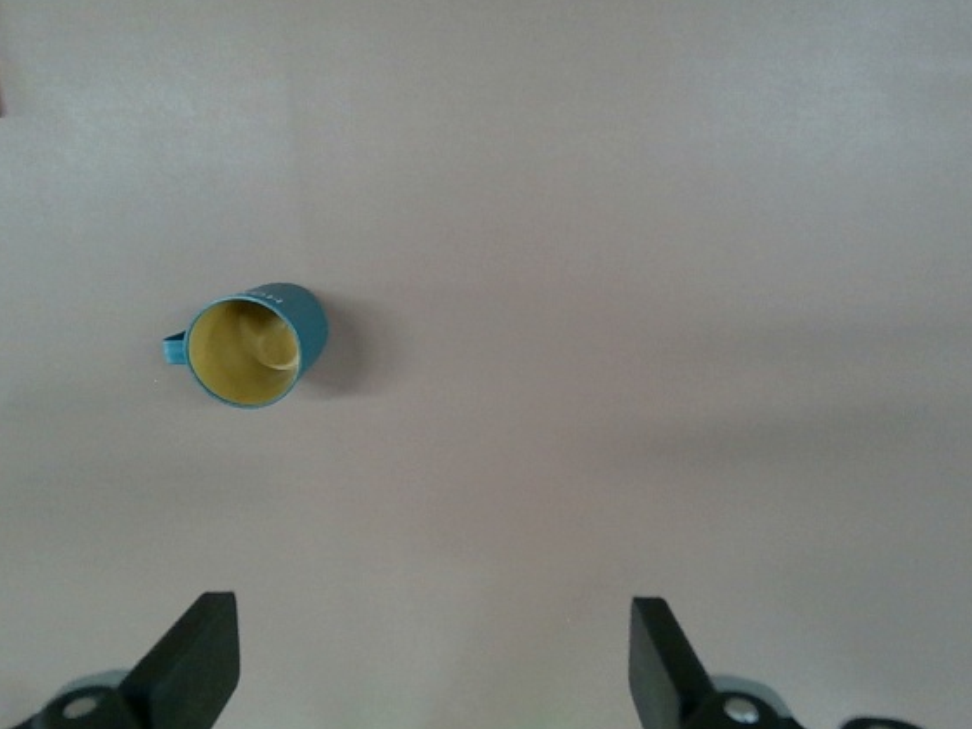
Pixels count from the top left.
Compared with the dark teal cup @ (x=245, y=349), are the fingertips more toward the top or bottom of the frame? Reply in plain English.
The fingertips are nearer the bottom of the frame than the dark teal cup @ (x=245, y=349).
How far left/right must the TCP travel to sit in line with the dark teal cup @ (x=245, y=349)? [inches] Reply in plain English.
Lining my fingers up with the dark teal cup @ (x=245, y=349) takes a sideways move of 7.2 inches left.
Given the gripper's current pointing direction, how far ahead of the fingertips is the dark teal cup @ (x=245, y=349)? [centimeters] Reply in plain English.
Along where the gripper points, the separation between its tips and the dark teal cup @ (x=245, y=349) is 39.4 centimeters.
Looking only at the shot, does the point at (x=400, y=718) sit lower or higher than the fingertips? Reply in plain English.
The point at (x=400, y=718) is lower in the shot.
